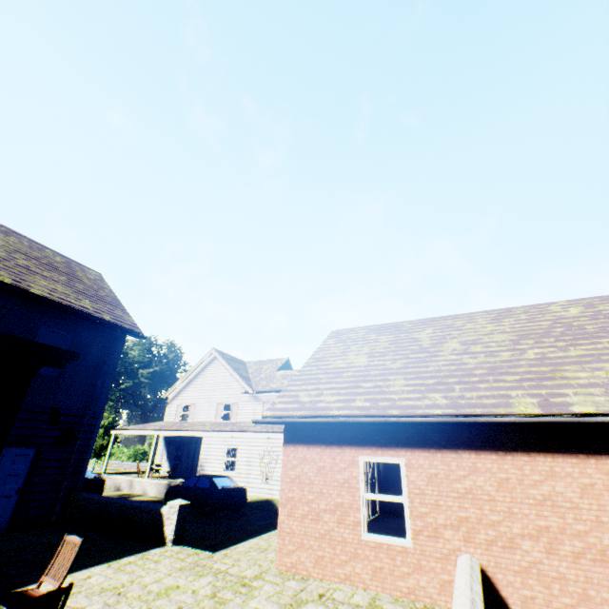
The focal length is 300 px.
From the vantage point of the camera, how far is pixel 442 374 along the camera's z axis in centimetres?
817

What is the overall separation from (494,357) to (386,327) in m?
5.03

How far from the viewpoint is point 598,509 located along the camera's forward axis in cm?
523

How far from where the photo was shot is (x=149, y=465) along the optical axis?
73.7 feet

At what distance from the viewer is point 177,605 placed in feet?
17.1

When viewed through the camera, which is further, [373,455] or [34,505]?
[34,505]

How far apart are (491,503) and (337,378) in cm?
475

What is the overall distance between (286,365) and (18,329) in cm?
2490

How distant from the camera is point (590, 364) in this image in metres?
6.96

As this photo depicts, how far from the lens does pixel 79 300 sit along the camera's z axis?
12383 millimetres

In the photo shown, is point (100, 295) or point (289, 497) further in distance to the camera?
point (100, 295)

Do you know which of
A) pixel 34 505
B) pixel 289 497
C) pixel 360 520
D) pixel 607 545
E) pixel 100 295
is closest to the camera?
pixel 607 545

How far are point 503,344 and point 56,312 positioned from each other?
15.1m

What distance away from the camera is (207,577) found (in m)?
6.41

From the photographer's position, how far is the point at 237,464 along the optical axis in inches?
760

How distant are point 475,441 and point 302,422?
3.89m

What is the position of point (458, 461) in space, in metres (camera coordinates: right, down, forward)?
(3.20, 3.28, 6.34)

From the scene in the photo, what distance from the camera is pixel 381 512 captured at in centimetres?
1470

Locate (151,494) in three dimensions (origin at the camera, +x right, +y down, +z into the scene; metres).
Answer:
(-9.71, 12.07, 19.36)

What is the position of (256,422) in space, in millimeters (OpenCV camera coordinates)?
(-1308, 3199, 8289)

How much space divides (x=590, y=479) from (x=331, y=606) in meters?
5.13

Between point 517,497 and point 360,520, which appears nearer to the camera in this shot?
point 517,497

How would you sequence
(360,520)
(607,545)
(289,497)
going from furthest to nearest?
(289,497), (360,520), (607,545)
